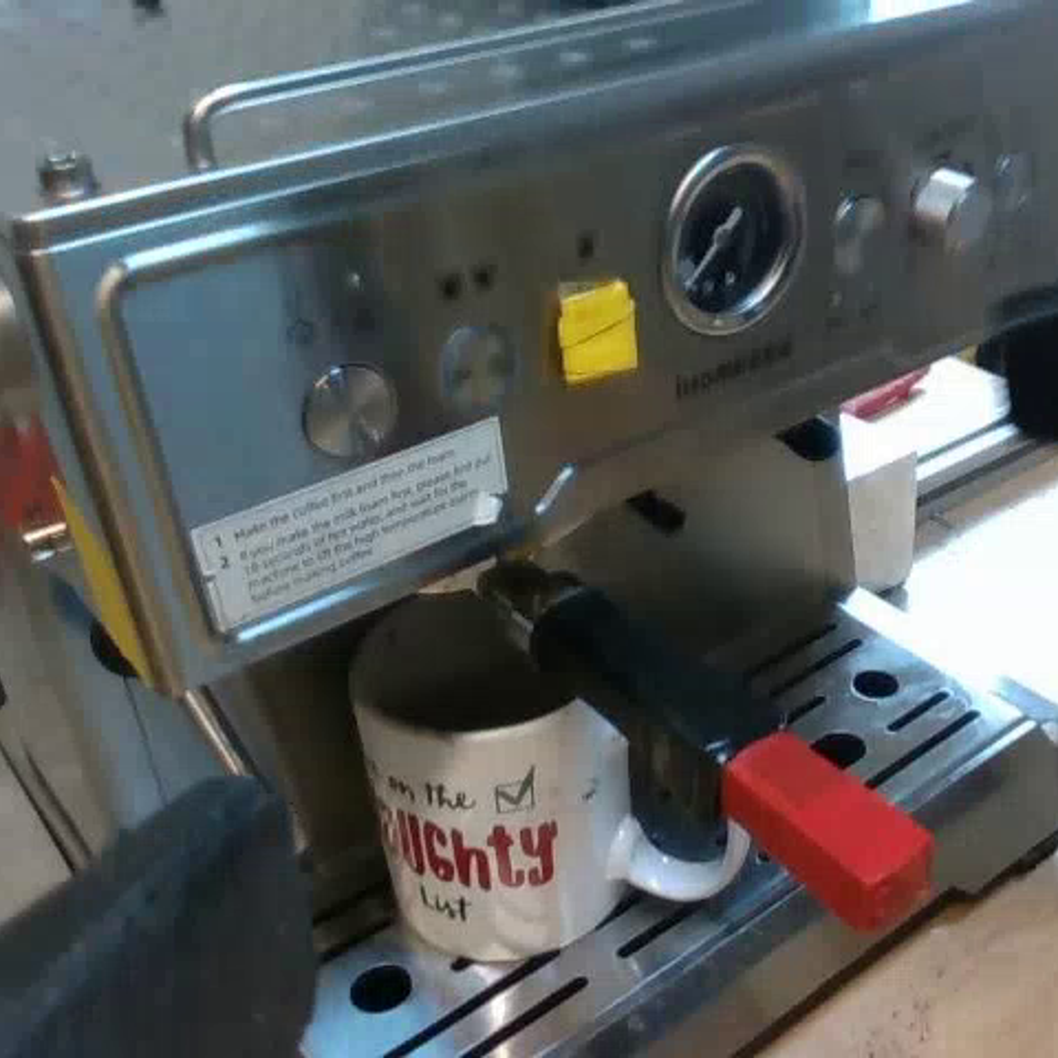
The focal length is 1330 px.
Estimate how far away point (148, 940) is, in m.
0.094
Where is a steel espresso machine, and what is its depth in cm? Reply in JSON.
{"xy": [503, 298], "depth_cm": 28.1}
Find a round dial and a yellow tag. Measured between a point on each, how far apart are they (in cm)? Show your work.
Round dial: pixel (737, 208), depth ≈ 31.9 cm
Yellow tag: pixel (111, 600), depth ≈ 26.7 cm
Difference in the image plane ≈ 15.5 cm
Depth difference = 31.9 − 26.7 = 5.2 cm
Total distance = √(difference in the image plane² + depth difference²) = √(15.5² + 5.2²) = 16.3 cm
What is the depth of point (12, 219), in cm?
21.9
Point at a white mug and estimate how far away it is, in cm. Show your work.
Pixel: (516, 843)
Edges: (350, 680), (611, 908)
Size in the image = √((611 − 350)² + (908 − 680)²) = 347 px
Real size ≈ 11.3 cm
Depth = focal length × real size ÷ size in the image = 1330 × 11.3 ÷ 347 = 43.3 cm
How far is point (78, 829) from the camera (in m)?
0.463
